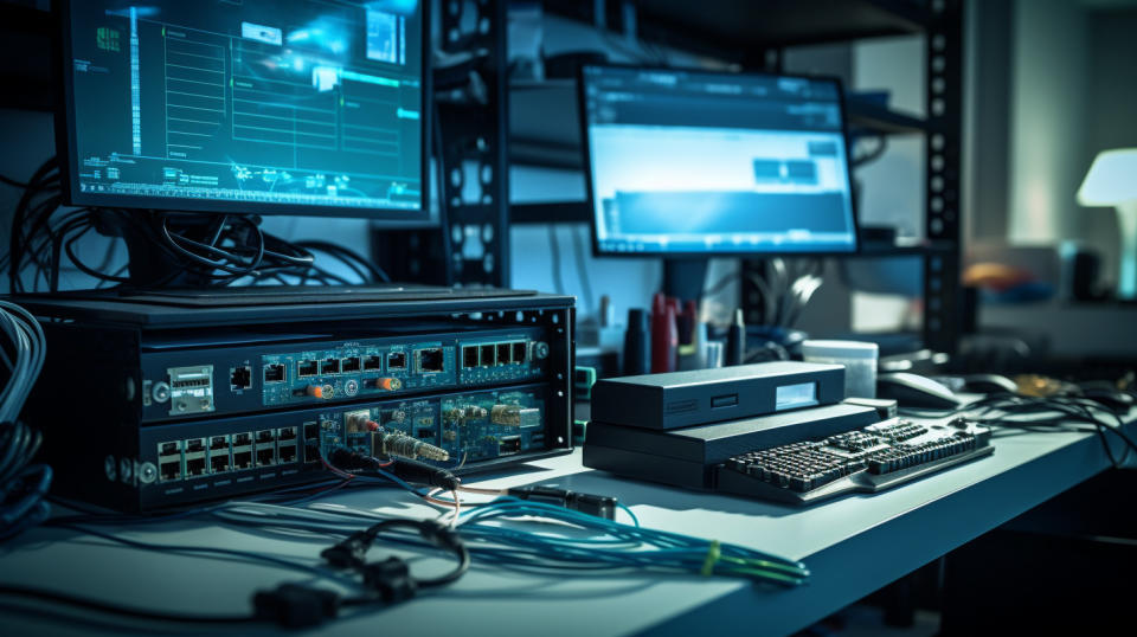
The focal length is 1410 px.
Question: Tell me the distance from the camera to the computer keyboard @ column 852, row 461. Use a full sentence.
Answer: The estimated depth of the computer keyboard @ column 852, row 461 from the camera is 4.5 feet.

